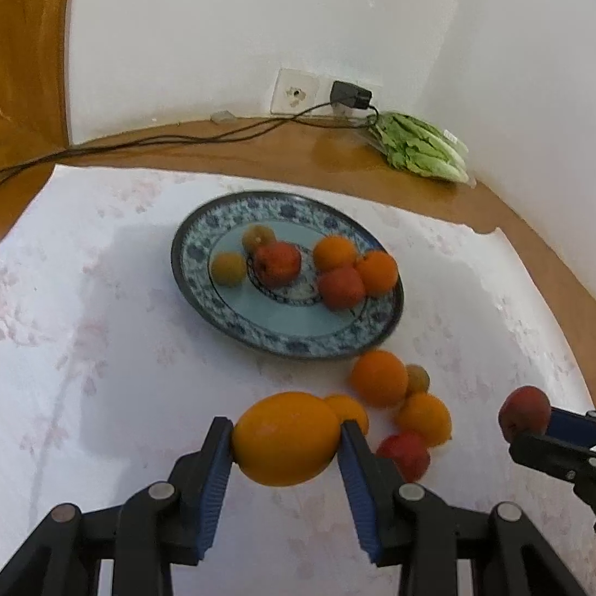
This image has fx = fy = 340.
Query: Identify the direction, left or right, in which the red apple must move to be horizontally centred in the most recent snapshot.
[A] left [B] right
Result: A
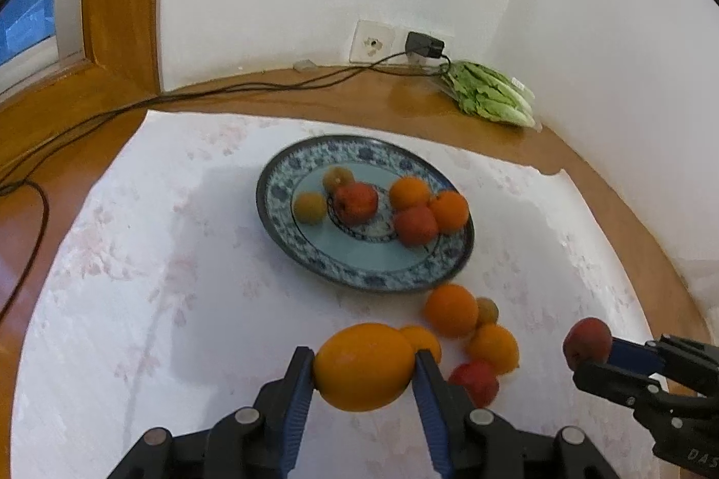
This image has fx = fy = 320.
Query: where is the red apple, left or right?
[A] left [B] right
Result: B
